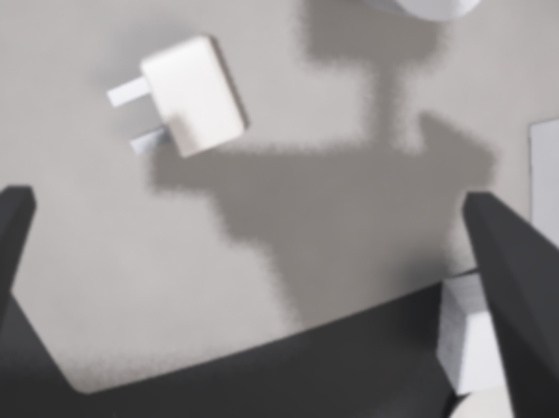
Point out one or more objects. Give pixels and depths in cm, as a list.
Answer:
- charger [184,97]: 20.7 cm
- block [467,337]: 24.5 cm

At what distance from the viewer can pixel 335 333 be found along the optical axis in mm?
279

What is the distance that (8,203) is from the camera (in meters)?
0.097

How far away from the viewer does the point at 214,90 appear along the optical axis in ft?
0.679

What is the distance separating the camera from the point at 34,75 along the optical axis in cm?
21.4

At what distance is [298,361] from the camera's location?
28.4 cm

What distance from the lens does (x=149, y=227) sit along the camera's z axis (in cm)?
24.6

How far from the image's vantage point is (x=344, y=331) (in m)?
0.279
